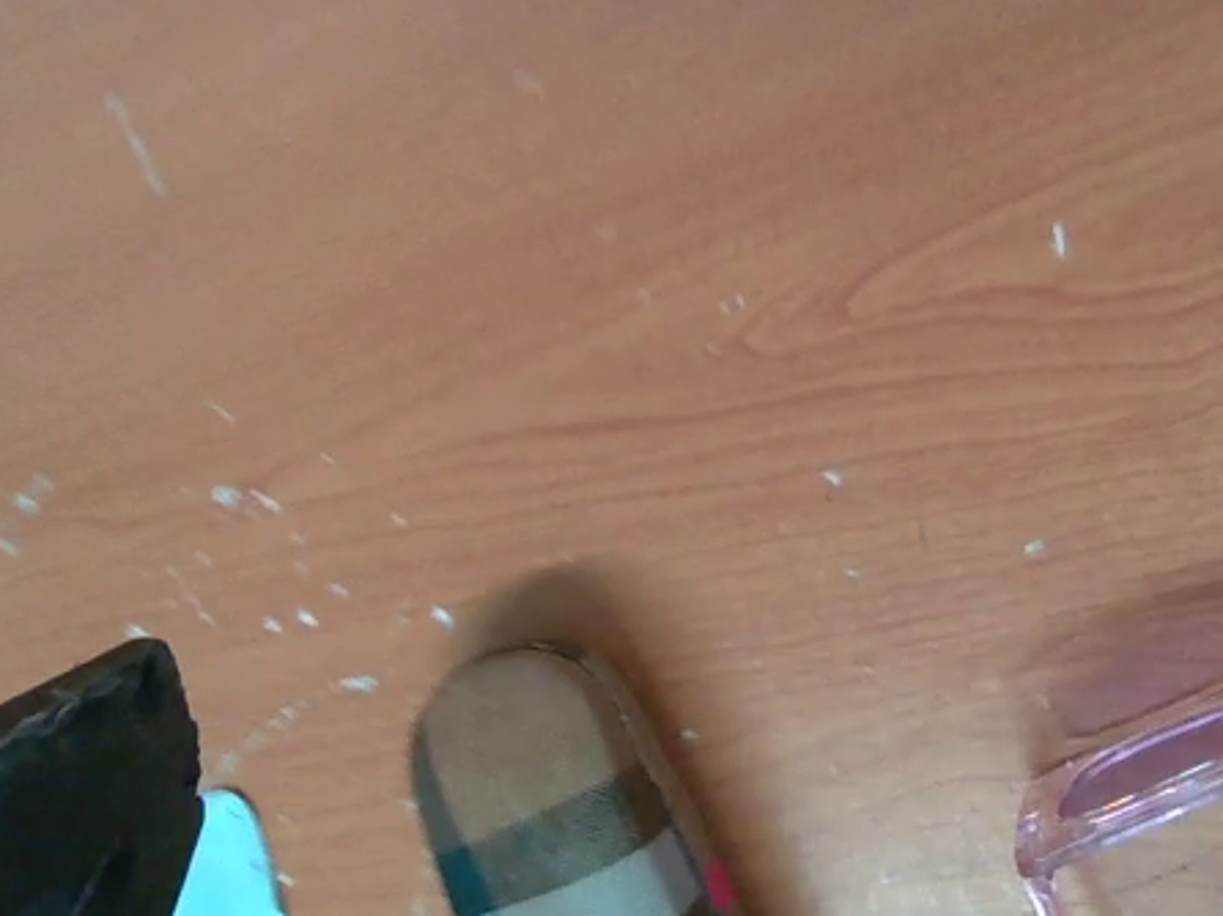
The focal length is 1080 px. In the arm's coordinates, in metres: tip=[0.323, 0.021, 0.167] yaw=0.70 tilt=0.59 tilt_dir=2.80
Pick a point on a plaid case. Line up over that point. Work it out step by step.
Plaid case: at (579, 887)
Where the gripper would land: (948, 479)
Gap right in the picture ≈ -0.077 m
Gap up in the picture ≈ -0.088 m
Picture right, in the arm's axes = (cos(yaw), sin(yaw)) = (cos(0.70), sin(0.70)) = (0.765, 0.644)
Picture up, in the arm's axes = (-sin(yaw), cos(yaw)) = (-0.644, 0.765)
Move = gap right × picture right + gap up × picture up = -0.077 × (0.765, 0.644) + (-0.088) × (-0.644, 0.765) = (-0.002, -0.117) m
New position = tip + move = (0.323, 0.021) + (-0.002, -0.117) = (0.321, -0.096) m
Distance to move = √((-0.002)² + (-0.117)²) = 0.117 m
Lined up before the move (within 0.02 m)? 0.117 ≥ 0.02, so no
